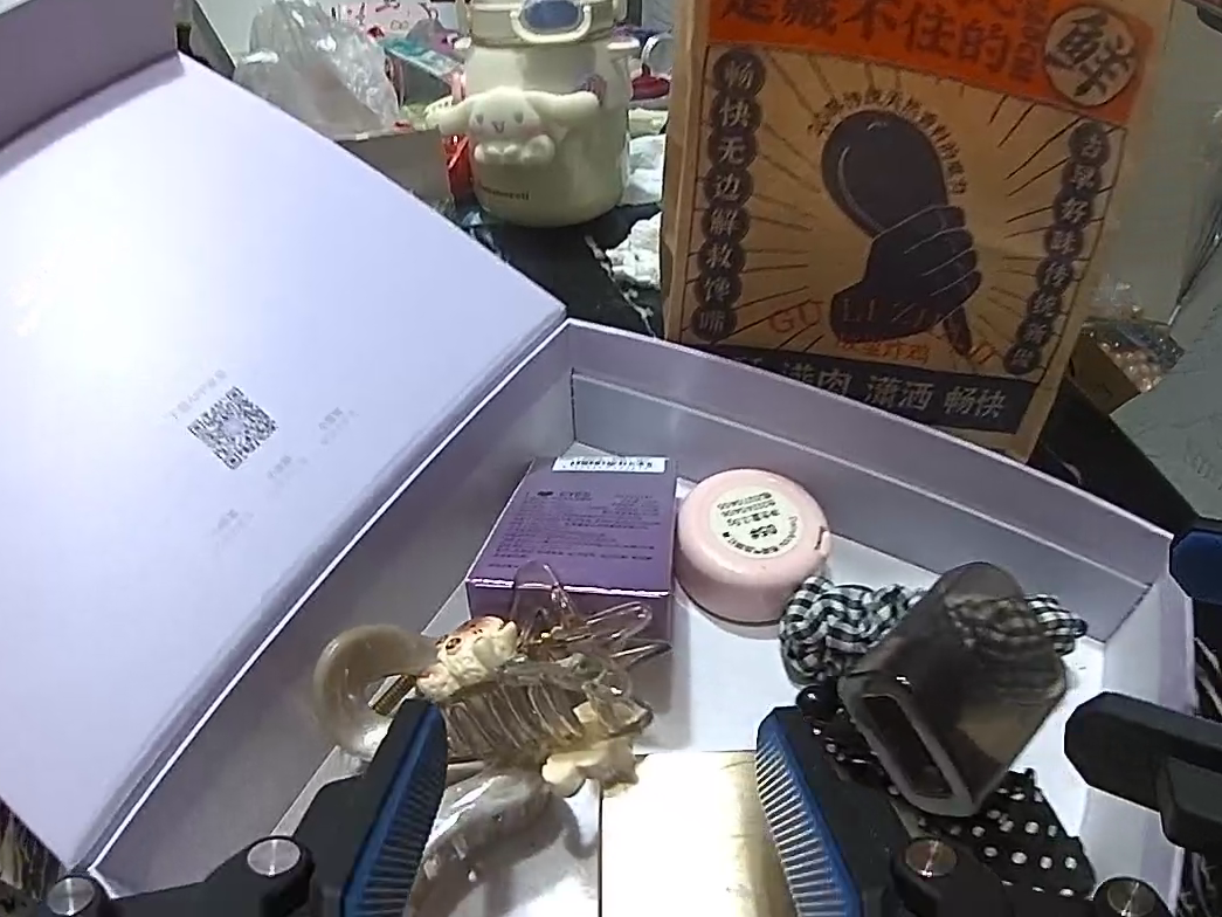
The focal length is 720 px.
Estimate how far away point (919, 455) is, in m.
0.204
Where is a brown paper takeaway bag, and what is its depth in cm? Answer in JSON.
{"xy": [925, 16], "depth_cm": 14.2}
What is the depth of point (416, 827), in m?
0.095
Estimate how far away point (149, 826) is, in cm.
13.4
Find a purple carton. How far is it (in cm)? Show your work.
Position in the image: (594, 518)
Opposite edges: (489, 537), (673, 548)
Apparent span = √((673 - 489)² + (548 - 537)²) = 184 px
Physical span ≈ 5.0 cm
Distance from the camera = focal length × physical span / apparent span = 720 × 5.0 / 184 = 19.6 cm
